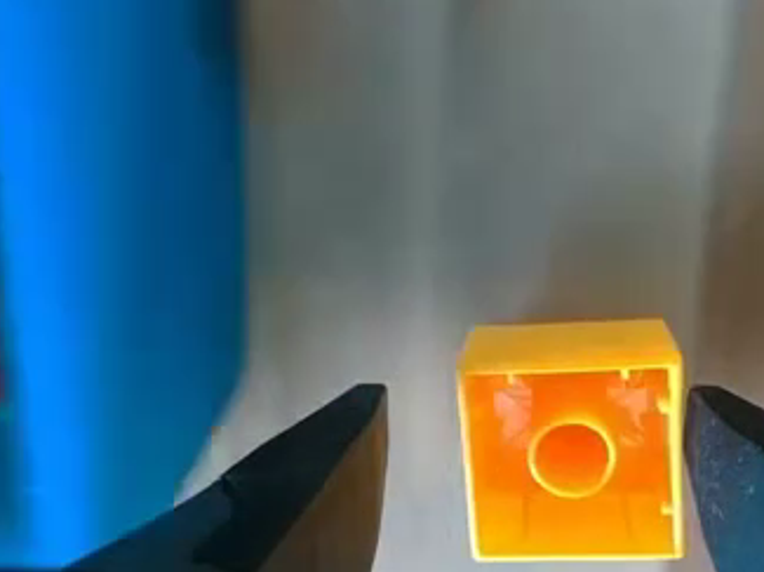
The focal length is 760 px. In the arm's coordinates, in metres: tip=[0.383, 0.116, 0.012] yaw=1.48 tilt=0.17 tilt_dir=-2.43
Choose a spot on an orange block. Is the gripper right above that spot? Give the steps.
Orange block: at (572, 387)
Going straight down, the gripper lands at: (550, 425)
Error right in the picture ≈ 0.003 m
Error up in the picture ≈ 0.005 m
Picture right, in the arm's axes = (cos(yaw), sin(yaw)) = (cos(1.48), sin(1.48)) = (0.091, 0.996)
Picture up, in the arm's axes = (-sin(yaw), cos(yaw)) = (-0.996, 0.091)
Move = error right × picture right + error up × picture up = 0.003 × (0.091, 0.996) + 0.005 × (-0.996, 0.091) = (-0.005, 0.003) m
Target = tip + move = (0.383, 0.116) + (-0.005, 0.003) = (0.378, 0.119) m
Distance to move = √((-0.005)² + 0.003²) = 0.006 m
Lined up (within 0.02 m)? 0.006 < 0.02, so yes
